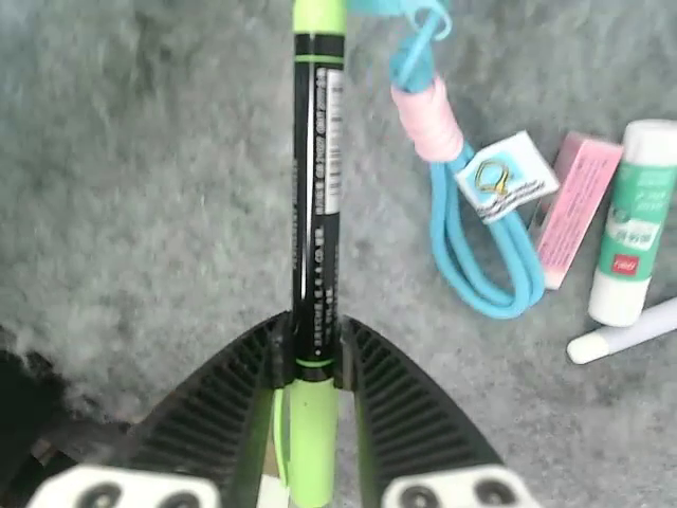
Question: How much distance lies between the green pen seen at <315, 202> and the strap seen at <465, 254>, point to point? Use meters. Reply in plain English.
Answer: About 0.100 metres, straight-line.

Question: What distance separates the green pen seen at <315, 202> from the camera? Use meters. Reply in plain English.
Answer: It's about 0.117 metres away.

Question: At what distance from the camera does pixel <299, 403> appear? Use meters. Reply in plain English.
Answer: I'd say 0.132 metres.

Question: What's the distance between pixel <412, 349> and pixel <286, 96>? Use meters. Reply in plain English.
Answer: 0.126 metres

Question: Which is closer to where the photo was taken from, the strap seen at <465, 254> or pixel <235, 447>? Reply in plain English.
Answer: pixel <235, 447>

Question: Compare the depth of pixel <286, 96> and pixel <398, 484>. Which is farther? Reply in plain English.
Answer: Pixel <286, 96>, it's more distant.

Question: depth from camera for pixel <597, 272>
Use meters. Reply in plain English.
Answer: Somewhere near 0.200 metres.

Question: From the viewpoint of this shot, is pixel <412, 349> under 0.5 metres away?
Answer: Yes.

